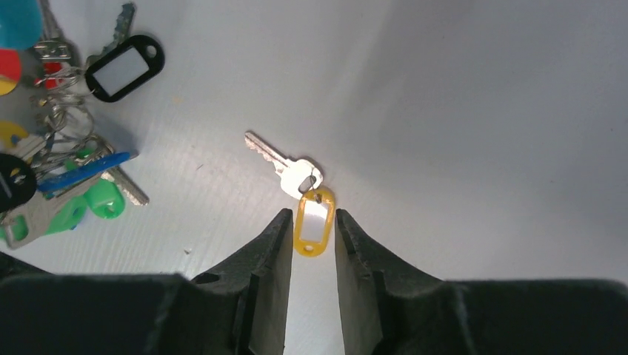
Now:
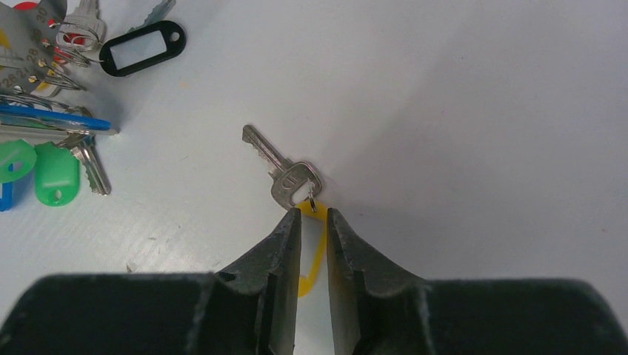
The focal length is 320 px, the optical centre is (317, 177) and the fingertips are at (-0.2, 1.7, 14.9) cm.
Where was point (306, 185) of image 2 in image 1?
[310, 178]
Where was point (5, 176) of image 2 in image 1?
[72, 220]
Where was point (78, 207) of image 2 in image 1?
[129, 215]
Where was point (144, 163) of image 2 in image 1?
[168, 175]
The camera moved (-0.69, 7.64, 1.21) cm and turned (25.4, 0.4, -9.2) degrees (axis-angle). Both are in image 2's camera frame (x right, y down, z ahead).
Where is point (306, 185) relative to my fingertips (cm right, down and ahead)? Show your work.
In image 1: (310, 178)
Lens distortion: small
With the camera's turn undone = (310, 178) rotated by (-25.4, -0.4, 9.2) degrees = (294, 328)
Parallax in y = 328 - 185 = 143 px
Pixels from centre = 328 - 177 = 151 px
Depth = (focal length × move down - pixels from centre × move ahead) / parallax = (320 × 7.64 - 151 × 1.21) / 143 = (2444.8 - 182.71) / 143 = 2262.09 / 143 = 15.8 cm
Right of the camera = (x - centre x) × depth / focal length = (306 - 317) × 15.8 / 320 = -0.5 cm
Down from the camera = (y - centre y) × depth / focal length = (185 - 177) × 15.8 / 320 = 0.4 cm
Offset = (right, down, depth) - fingertips = (-0.5, 0.4, 15.8) - (-0.2, 1.7, 14.9) = (-0.3, -1.3, 0.9) cm
Would the fingertips close on that exact spot? no
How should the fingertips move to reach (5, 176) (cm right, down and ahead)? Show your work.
In image 1: (72, 220)
Lens distortion: small
With the camera's turn undone = (72, 220) rotated by (-25.4, -0.4, 9.2) degrees = (15, 334)
Parallax in y = 334 - 176 = 158 px
Pixels from centre = 334 - 177 = 157 px
Depth = (focal length × move down - pixels from centre × move ahead) / parallax = (320 × 7.64 - 157 × 1.21) / 158 = (2444.8 - 189.97) / 158 = 2254.83 / 158 = 14.3 cm
Right of the camera ≈ -14.1 cm
Down from the camera ≈ -0.1 cm
Offset = (right, down, depth) - fingertips = (-14.1, -0.1, 14.3) - (-0.2, 1.7, 14.9) = (-13.9, -1.8, -0.6) cm
Would the fingertips close on that exact spot? no
